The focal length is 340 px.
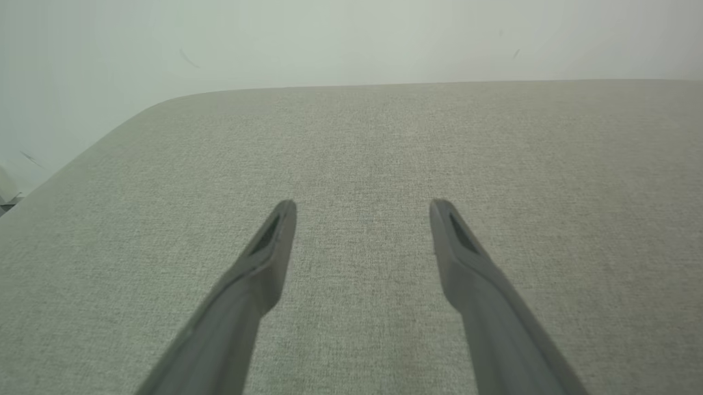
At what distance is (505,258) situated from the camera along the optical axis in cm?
21.6

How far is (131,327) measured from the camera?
20.3 centimetres

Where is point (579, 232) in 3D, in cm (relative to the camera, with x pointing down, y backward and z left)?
(2.4, -22.5, -15.8)

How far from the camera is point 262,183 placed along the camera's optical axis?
296 mm

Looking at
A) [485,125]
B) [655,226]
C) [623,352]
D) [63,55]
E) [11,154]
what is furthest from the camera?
[11,154]

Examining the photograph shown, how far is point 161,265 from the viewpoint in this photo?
23.6 centimetres

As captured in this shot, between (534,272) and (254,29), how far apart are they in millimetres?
613

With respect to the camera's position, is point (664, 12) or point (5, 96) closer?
point (664, 12)

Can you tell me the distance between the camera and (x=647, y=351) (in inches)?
6.62

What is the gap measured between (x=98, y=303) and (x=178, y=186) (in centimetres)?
12.0

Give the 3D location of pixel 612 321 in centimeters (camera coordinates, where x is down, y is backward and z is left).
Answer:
(7.1, -18.1, -14.8)

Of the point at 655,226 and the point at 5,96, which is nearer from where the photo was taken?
the point at 655,226

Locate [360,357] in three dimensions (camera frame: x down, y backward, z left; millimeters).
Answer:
(87, -181, -5)

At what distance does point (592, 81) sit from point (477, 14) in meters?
0.242

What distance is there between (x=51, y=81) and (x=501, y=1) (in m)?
0.900

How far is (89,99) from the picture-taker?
711 mm

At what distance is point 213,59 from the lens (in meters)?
0.649

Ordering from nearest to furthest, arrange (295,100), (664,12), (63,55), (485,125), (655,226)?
(655,226) < (485,125) < (295,100) < (664,12) < (63,55)

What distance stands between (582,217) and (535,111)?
0.559ft

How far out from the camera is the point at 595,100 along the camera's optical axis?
0.373 metres

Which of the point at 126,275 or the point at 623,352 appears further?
the point at 126,275

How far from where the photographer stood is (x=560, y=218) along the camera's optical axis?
234 millimetres

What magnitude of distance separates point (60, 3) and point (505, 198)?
828 millimetres
